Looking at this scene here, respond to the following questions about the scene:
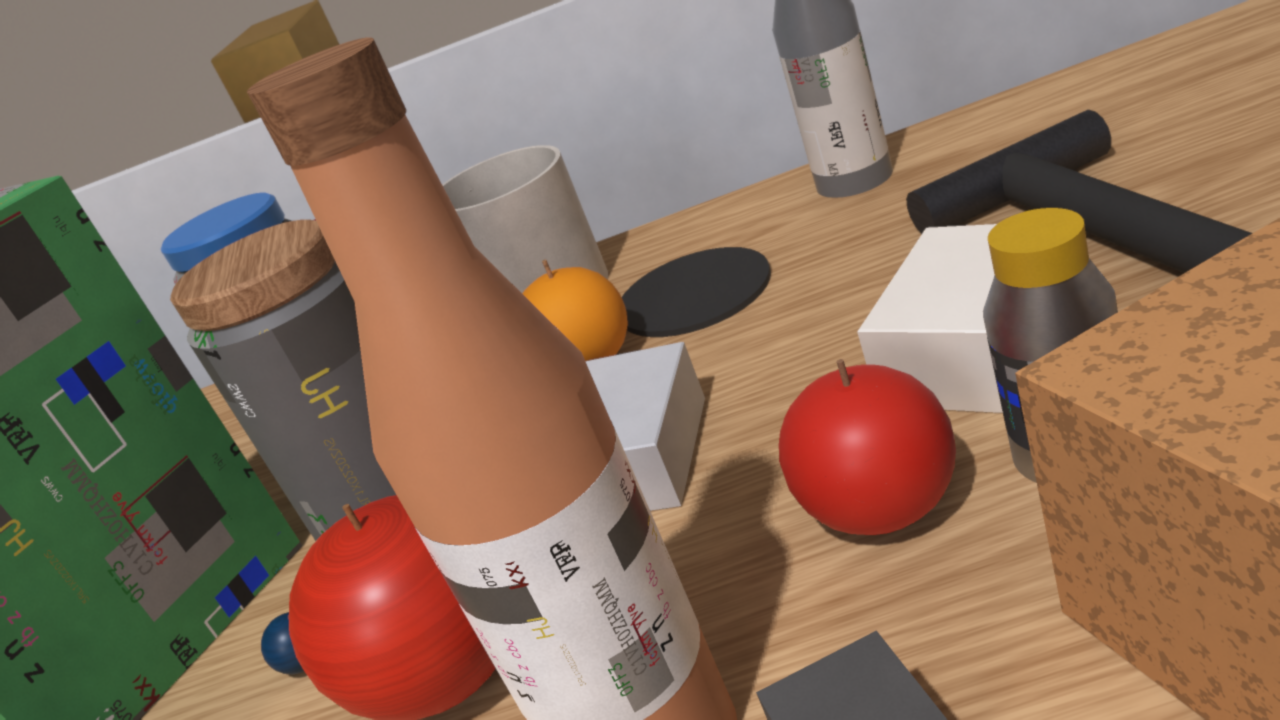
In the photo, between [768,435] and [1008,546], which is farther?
[768,435]

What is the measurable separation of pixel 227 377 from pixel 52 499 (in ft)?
0.270

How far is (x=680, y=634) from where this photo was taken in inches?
11.85

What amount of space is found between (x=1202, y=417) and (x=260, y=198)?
1.603ft

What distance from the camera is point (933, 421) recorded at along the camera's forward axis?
14.18 inches

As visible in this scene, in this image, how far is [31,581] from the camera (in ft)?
1.329

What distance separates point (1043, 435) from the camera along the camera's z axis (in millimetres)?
287

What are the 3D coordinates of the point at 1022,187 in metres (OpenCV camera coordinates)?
(0.196, -0.088, 0.538)

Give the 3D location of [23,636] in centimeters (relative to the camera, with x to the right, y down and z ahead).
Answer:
(-23.6, 10.6, 40.2)

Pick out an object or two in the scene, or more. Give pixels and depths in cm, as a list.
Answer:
- hammer (1065,188): 51.0 cm
- jar (288,364): 41.2 cm

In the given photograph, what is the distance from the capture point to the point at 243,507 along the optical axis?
1.594 ft

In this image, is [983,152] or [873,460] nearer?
[873,460]

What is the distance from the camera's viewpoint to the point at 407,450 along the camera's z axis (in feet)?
0.832

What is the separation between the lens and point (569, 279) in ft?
1.774

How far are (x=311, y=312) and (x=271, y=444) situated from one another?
0.205 ft

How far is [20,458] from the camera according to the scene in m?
0.403

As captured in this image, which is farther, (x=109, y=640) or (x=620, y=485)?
(x=109, y=640)
